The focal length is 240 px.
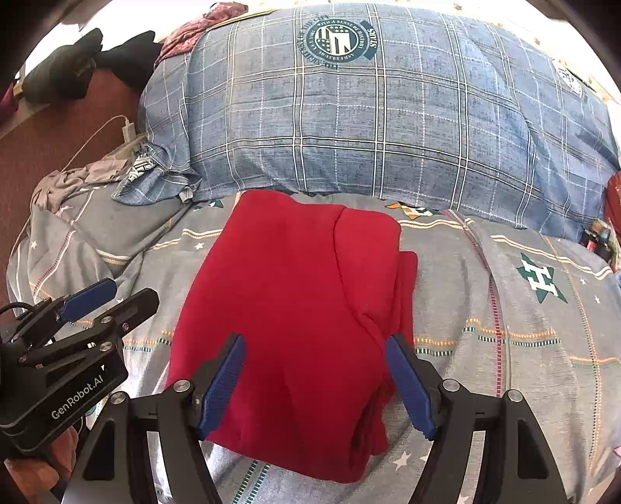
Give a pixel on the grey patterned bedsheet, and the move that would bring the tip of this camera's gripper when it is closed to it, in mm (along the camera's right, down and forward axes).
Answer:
[505,310], offset (194, 6, 50)

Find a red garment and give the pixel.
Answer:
[303,310]

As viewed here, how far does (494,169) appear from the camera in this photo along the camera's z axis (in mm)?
312

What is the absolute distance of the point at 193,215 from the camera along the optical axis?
1.387 feet

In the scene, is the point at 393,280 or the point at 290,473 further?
the point at 393,280

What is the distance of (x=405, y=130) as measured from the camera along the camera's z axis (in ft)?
1.156

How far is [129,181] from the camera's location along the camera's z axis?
14.41 inches

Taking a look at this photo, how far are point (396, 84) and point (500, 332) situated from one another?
43.7 cm

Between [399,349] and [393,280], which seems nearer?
[399,349]

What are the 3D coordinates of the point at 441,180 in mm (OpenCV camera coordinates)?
(233, -157, 363)

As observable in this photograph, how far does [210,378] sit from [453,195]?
0.448 metres

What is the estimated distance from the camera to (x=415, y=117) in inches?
13.35

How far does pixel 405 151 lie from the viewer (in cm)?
36.5

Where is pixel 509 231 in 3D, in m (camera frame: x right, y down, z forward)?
(0.345, -0.063, 0.305)

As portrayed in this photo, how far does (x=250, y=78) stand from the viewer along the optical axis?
36.0 cm

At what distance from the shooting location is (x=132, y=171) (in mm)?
378

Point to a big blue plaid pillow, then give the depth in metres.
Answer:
(369, 128), 0.371 metres

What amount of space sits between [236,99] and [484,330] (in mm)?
553

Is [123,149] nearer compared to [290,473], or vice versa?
[290,473]

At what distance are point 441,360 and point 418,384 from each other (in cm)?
13.5
